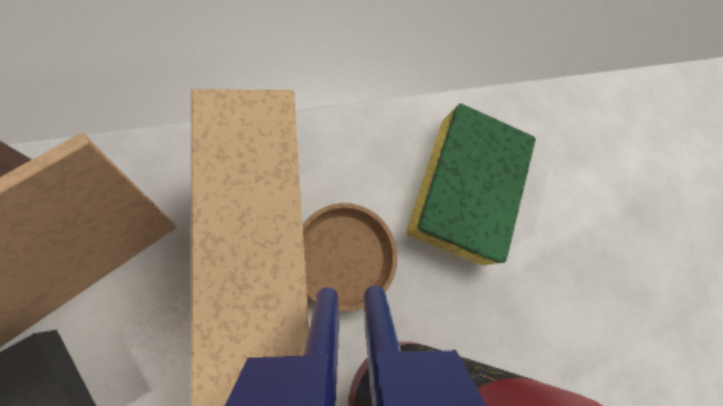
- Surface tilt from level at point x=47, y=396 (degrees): 0
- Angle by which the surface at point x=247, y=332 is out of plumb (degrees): 90
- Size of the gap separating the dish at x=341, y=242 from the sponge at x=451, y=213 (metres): 0.013
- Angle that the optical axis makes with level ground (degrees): 72
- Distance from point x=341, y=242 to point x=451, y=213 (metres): 0.068
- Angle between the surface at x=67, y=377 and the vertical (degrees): 0
